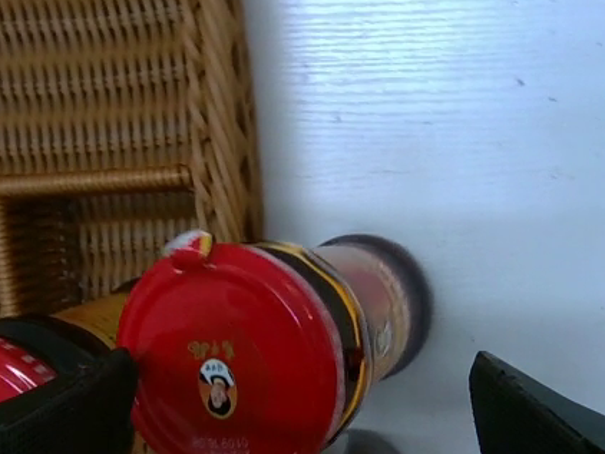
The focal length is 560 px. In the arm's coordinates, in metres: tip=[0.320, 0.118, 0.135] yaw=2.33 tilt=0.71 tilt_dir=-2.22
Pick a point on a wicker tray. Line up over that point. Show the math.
Wicker tray: at (59, 96)
Spot straight below the gripper: (302, 364)
Error right in the picture ≈ -0.140 m
Error up in the picture ≈ 0.090 m
Picture right, in the arm's axes = (cos(yaw), sin(yaw)) = (cos(2.33), sin(2.33)) = (-0.688, 0.725)
Picture up, in the arm's axes = (-sin(yaw), cos(yaw)) = (-0.725, -0.688)
Move = error right × picture right + error up × picture up = -0.140 × (-0.688, 0.725) + 0.090 × (-0.725, -0.688) = (0.031, -0.163) m
New position = tip + move = (0.320, 0.118) + (0.031, -0.163) = (0.351, -0.045) m
Distance to move = √(0.031² + (-0.163)²) = 0.166 m
Lined up before the move (within 0.02 m)? 0.166 ≥ 0.02, so no
